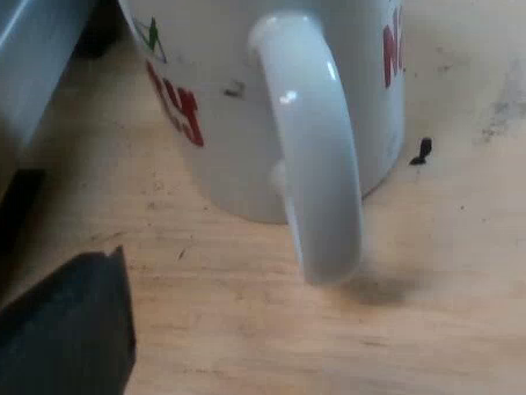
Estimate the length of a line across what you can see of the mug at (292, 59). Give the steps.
True size ~ 7.7 cm
Endpoints: (148, 62), (402, 57)
Apparent size = sqrt((402 - 148)**2 + (62 - 57)**2) = 254 px
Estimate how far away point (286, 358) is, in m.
0.200
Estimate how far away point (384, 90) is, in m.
0.217
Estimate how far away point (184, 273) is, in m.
0.223
